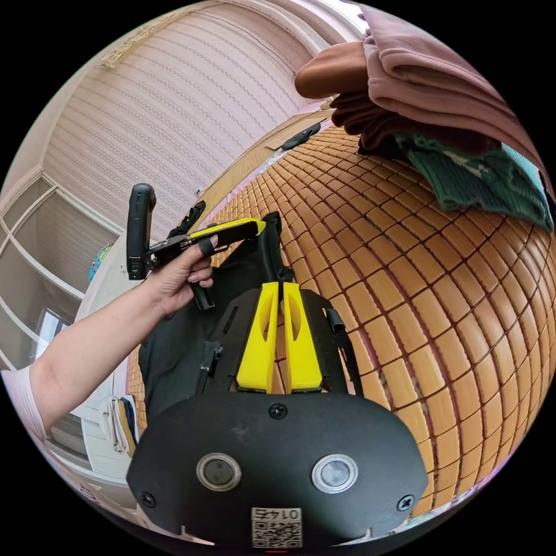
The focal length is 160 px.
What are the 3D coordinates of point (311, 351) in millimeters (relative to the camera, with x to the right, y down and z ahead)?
(15, 32, 69)

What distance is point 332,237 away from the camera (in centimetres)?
20.1

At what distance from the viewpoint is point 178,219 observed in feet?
5.008

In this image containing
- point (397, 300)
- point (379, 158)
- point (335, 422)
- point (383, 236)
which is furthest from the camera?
point (379, 158)

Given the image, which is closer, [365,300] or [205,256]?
[365,300]

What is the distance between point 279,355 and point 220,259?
286 mm

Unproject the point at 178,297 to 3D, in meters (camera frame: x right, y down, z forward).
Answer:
(-0.151, 0.023, 0.217)

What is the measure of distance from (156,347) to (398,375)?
61.7 centimetres

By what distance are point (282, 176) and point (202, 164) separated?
1355 mm

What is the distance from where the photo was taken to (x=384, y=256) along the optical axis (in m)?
0.146

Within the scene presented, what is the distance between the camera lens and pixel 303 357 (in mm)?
67

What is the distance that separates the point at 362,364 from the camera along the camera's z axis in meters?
0.119

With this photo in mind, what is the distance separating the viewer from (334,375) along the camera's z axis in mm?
59

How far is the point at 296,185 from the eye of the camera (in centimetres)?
31.7

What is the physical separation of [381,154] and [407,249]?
0.681 ft

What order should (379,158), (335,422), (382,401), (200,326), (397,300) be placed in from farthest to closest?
(200,326)
(379,158)
(397,300)
(382,401)
(335,422)

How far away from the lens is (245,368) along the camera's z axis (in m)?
0.063

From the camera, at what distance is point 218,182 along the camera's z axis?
1.093 metres

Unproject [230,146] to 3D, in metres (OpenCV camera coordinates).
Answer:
(-0.432, -1.230, 1.120)

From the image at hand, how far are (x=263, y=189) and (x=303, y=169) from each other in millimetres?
131

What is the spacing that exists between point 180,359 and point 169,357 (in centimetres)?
7.6

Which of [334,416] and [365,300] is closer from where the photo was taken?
[334,416]

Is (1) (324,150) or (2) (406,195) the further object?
(1) (324,150)
